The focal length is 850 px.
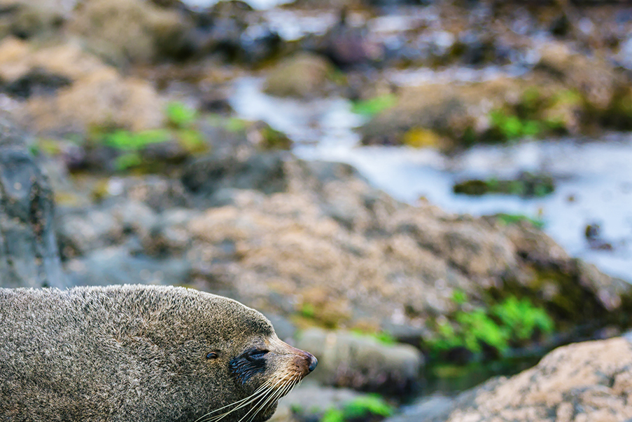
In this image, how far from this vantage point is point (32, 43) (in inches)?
645

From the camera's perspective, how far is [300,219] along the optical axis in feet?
29.3

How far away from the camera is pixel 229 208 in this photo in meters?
9.08

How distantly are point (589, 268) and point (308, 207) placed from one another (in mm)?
2956

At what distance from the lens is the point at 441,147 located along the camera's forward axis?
1293cm

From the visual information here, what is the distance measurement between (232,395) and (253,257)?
14.5ft

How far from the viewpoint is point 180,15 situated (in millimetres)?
19124

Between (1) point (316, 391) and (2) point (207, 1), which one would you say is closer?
(1) point (316, 391)

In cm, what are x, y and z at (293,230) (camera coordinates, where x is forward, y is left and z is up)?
(872, 23, -20)

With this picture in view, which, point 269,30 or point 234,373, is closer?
point 234,373

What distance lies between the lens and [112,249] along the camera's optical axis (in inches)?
318

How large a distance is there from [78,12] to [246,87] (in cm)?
488

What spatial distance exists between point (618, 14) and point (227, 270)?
1515 centimetres

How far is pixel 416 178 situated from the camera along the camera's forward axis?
11.9m

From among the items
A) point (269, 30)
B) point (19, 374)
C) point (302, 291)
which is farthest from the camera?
point (269, 30)

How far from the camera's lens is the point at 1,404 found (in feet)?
11.2

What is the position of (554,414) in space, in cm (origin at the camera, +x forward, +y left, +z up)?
(505, -141, -120)

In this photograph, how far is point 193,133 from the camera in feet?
42.1

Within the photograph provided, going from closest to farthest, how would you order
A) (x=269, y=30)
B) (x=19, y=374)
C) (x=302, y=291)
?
(x=19, y=374) < (x=302, y=291) < (x=269, y=30)

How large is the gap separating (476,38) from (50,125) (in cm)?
977

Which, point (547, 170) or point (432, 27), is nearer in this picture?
point (547, 170)

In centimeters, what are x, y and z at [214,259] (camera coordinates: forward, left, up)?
(824, 99, -47)

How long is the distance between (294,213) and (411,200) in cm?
243
